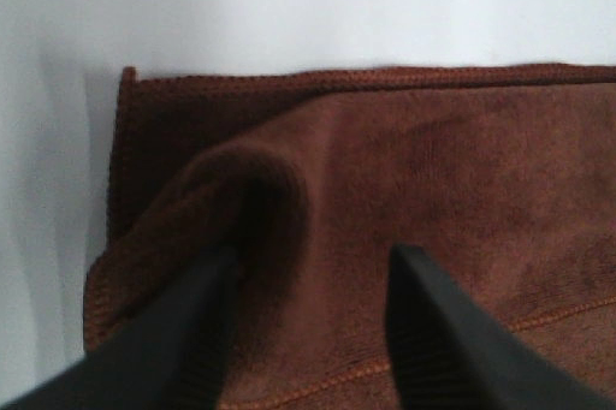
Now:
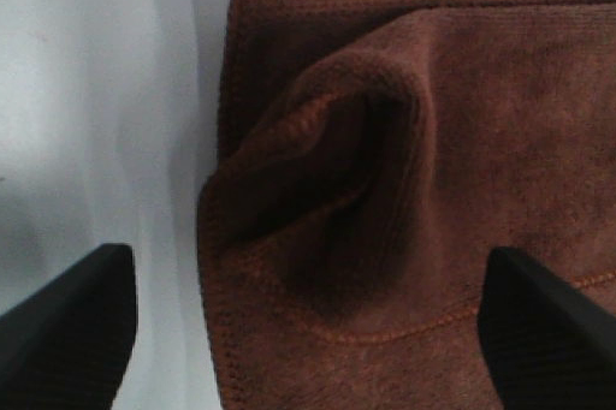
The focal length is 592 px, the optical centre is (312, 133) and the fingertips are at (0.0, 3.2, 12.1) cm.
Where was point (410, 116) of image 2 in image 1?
[290, 201]
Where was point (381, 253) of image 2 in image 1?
[261, 326]
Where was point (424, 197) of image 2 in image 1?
[303, 273]
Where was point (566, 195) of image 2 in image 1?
[446, 265]
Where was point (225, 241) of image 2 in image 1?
[112, 317]
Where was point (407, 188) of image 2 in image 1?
[285, 267]
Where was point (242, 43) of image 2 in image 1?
[132, 125]
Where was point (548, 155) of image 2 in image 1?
[431, 226]
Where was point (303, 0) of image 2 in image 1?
[195, 83]
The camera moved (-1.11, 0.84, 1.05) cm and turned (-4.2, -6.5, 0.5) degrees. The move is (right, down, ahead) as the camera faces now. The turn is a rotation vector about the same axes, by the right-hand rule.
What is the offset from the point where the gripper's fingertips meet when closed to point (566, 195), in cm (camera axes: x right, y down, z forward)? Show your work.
Same point in image 1: (446, 265)
Lens distortion: small
With the camera's turn undone = (446, 265) rotated by (4.2, 6.5, -0.5) degrees = (517, 222)
Disparity in x = 517 - 566 = -49 px
Pixels from centre = 517 - 312 = 205 px
Depth = (focal length · move right - pixels from centre · move ahead) / disparity = (592 · (-1.11) - 205 · 1.05) / (-49) = (-657.12 - 215.25) / (-49) = -872.37 / (-49) = 17.8 cm
Right of the camera ≈ 7.5 cm
Down from the camera ≈ 1.8 cm
Offset = (right, down, depth) - fingertips = (7.5, 1.8, 17.8) - (0.0, 3.2, 12.1) = (7.5, -1.4, 5.7) cm
Between the fingers? no
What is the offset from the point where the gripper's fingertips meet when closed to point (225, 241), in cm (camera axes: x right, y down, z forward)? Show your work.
Same point in image 1: (112, 317)
Lens distortion: small
With the camera's turn undone = (112, 317) rotated by (4.2, 6.5, -0.5) degrees = (189, 267)
Disparity in x = 189 - 225 = -36 px
Pixels from centre = 189 - 312 = -123 px
Depth = (focal length · move right - pixels from centre · move ahead) / disparity = (592 · (-1.11) - (-123) · 1.05) / (-36) = (-657.12 - (-129.15)) / (-36) = -527.97 / (-36) = 14.7 cm
Right of the camera = (x - centre x) · depth / focal length = (225 - 312) · 14.7 / 592 = -2.2 cm
Down from the camera = (y - centre y) · depth / focal length = (241 - 133) · 14.7 / 592 = 2.7 cm
Offset = (right, down, depth) - fingertips = (-2.2, 2.7, 14.7) - (0.0, 3.2, 12.1) = (-2.2, -0.5, 2.6) cm
Between the fingers? no
